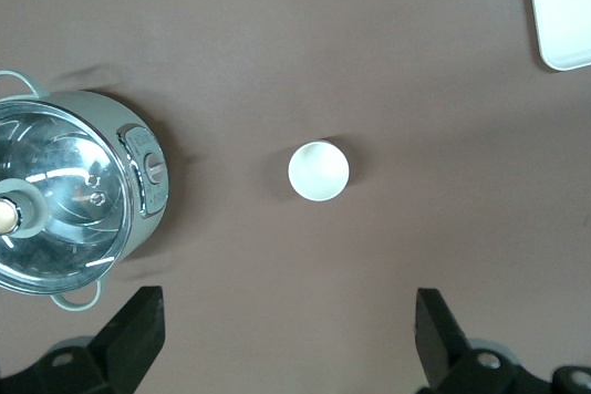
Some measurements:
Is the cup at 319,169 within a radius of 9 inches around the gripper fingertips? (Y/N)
N
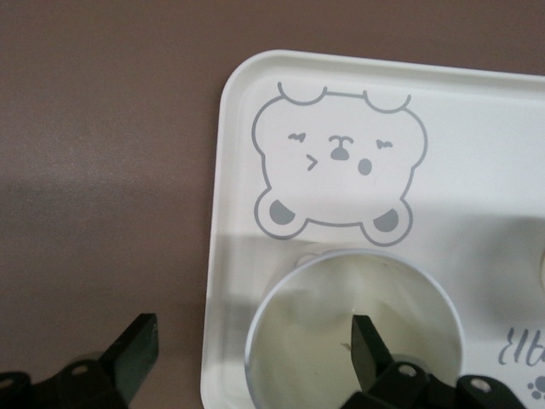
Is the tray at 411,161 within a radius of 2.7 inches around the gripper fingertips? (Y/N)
N
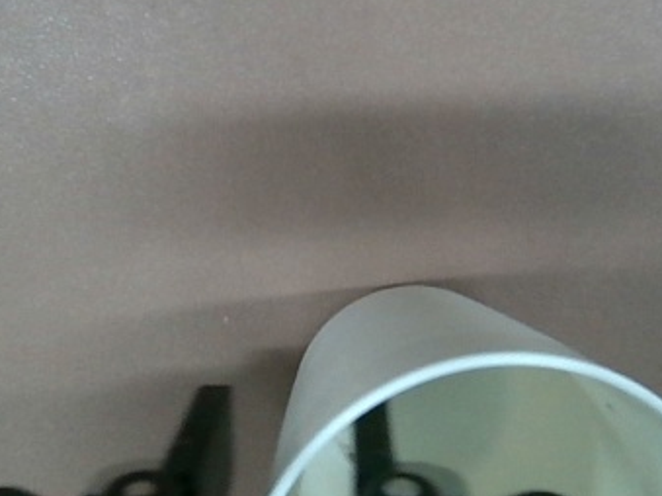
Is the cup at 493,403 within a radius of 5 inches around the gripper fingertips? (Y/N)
Y
